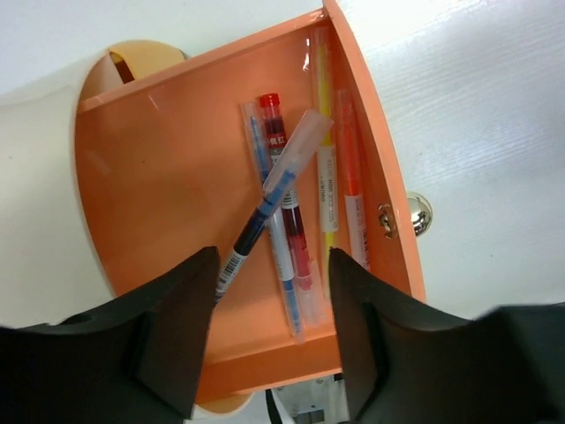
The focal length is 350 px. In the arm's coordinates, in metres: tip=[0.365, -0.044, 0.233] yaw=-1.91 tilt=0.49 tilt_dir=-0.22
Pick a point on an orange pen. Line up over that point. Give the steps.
Orange pen: pixel (348, 149)
Where the gripper would land: (277, 220)
Gap right in the picture ≈ 0.036 m
Gap up in the picture ≈ 0.037 m
Picture right, in the arm's axes = (cos(yaw), sin(yaw)) = (cos(-1.91), sin(-1.91)) = (-0.333, -0.943)
Picture up, in the arm's axes = (-sin(yaw), cos(yaw)) = (0.943, -0.333)
Move = gap right · picture right + gap up · picture up = 0.036 · (-0.333, -0.943) + 0.037 · (0.943, -0.333) = (0.023, -0.046) m
Goal = tip + move = (0.365, -0.044) + (0.023, -0.046) = (0.388, -0.090) m
Distance to move = √(0.023² + (-0.046)²) = 0.051 m
Lined up before moving (within 0.02 m)? 0.051 ≥ 0.02, so no
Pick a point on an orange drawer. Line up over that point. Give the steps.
Orange drawer: pixel (169, 185)
Where the gripper would land: (277, 220)
Gap right in the picture ≈ -0.055 m
Gap up in the picture ≈ 0.019 m
Picture right, in the arm's axes = (cos(yaw), sin(yaw)) = (cos(-1.91), sin(-1.91)) = (-0.333, -0.943)
Picture up, in the arm's axes = (-sin(yaw), cos(yaw)) = (0.943, -0.333)
Move = gap right · picture right + gap up · picture up = -0.055 · (-0.333, -0.943) + 0.019 · (0.943, -0.333) = (0.036, 0.046) m
Goal = tip + move = (0.365, -0.044) + (0.036, 0.046) = (0.401, 0.002) m
Distance to move = √(0.036² + 0.046²) = 0.058 m
Lined up before moving (within 0.02 m)? 0.058 ≥ 0.02, so no
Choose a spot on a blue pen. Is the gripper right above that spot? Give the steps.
Blue pen: pixel (314, 125)
Where the gripper would land: (277, 220)
Gap right in the picture ≈ 0.019 m
Gap up in the picture ≈ 0.049 m
Picture right, in the arm's axes = (cos(yaw), sin(yaw)) = (cos(-1.91), sin(-1.91)) = (-0.333, -0.943)
Picture up, in the arm's axes = (-sin(yaw), cos(yaw)) = (0.943, -0.333)
Move = gap right · picture right + gap up · picture up = 0.019 · (-0.333, -0.943) + 0.049 · (0.943, -0.333) = (0.040, -0.034) m
Goal = tip + move = (0.365, -0.044) + (0.040, -0.034) = (0.405, -0.078) m
Distance to move = √(0.040² + (-0.034)²) = 0.052 m
Lined up (within 0.02 m)? 0.052 ≥ 0.02, so no
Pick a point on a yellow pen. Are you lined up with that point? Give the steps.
Yellow pen: pixel (320, 57)
Where the gripper would land: (277, 220)
Gap right in the picture ≈ 0.021 m
Gap up in the picture ≈ 0.078 m
Picture right, in the arm's axes = (cos(yaw), sin(yaw)) = (cos(-1.91), sin(-1.91)) = (-0.333, -0.943)
Picture up, in the arm's axes = (-sin(yaw), cos(yaw)) = (0.943, -0.333)
Move = gap right · picture right + gap up · picture up = 0.021 · (-0.333, -0.943) + 0.078 · (0.943, -0.333) = (0.067, -0.046) m
Goal = tip + move = (0.365, -0.044) + (0.067, -0.046) = (0.432, -0.090) m
Distance to move = √(0.067² + (-0.046)²) = 0.081 m
Lined up (within 0.02 m)? 0.081 ≥ 0.02, so no
